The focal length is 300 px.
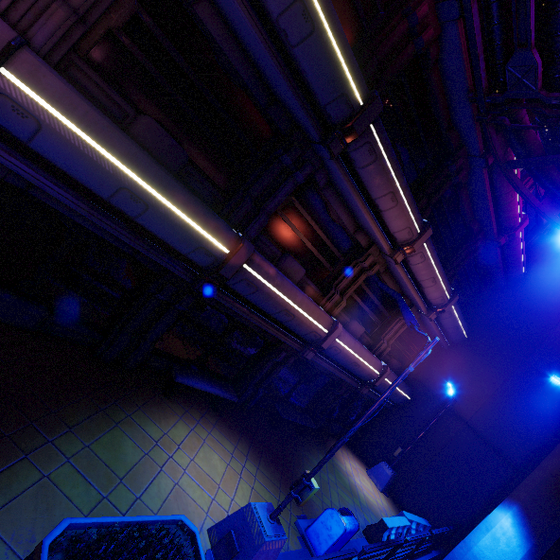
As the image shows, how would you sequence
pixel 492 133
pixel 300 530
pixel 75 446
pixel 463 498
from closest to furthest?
1. pixel 75 446
2. pixel 300 530
3. pixel 492 133
4. pixel 463 498

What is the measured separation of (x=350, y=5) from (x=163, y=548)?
36.5 ft

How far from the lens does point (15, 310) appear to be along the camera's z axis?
21.5 feet

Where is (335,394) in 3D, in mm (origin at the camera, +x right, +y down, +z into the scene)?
(2658, 5486, 14373)

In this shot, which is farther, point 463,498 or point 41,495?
point 463,498

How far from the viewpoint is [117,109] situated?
5.89 meters

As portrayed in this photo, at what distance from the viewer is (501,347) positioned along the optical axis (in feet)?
51.3

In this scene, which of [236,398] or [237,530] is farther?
[236,398]

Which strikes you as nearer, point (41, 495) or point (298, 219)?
point (41, 495)

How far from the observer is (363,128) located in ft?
23.8

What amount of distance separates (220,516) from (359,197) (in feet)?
28.2

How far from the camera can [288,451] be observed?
36.5 ft

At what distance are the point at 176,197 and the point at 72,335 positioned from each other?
4.43 metres

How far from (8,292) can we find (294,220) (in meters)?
7.03

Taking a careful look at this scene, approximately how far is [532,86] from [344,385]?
12.4 metres

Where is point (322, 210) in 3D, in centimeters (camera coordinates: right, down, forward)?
(134, -220, 954)

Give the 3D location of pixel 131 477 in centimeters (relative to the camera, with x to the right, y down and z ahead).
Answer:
(-279, 371, 577)

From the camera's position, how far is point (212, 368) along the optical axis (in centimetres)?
1048

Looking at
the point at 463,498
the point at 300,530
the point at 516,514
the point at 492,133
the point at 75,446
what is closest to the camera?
the point at 75,446

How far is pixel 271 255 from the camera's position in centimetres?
917

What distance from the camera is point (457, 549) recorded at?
1003cm

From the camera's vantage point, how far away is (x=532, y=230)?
17.1 meters

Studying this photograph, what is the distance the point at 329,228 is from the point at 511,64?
5.99 meters
